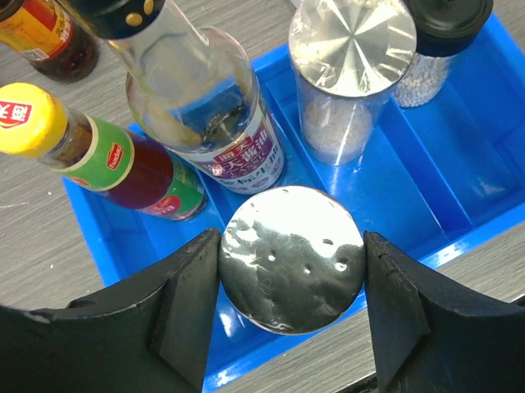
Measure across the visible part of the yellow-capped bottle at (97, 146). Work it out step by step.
Physical span ~ 3.8 cm
Edges: (80, 185), (108, 123)
Span in pixels = sqrt((108 - 80)**2 + (185 - 123)**2) = 68 px
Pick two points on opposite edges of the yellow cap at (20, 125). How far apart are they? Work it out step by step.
Physical span ~ 3.1 cm
Edges: (7, 153), (39, 88)
Span in pixels = sqrt((39 - 7)**2 + (153 - 88)**2) = 72 px
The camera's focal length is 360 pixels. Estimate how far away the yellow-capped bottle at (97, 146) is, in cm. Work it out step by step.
Distance = focal length * physical span / span in pixels = 360 * 3.8 / 68 = 20.1 cm
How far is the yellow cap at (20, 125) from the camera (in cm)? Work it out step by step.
Distance = focal length * physical span / span in pixels = 360 * 3.1 / 72 = 15.5 cm
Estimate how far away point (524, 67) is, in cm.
25.7
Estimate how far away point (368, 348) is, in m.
0.311
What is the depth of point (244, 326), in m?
0.319
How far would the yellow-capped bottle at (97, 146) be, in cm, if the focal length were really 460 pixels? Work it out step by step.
Distance = focal length * physical span / span in pixels = 460 * 3.8 / 68 = 25.7 cm
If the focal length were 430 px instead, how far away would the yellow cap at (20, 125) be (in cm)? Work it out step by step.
Distance = focal length * physical span / span in pixels = 430 * 3.1 / 72 = 18.5 cm
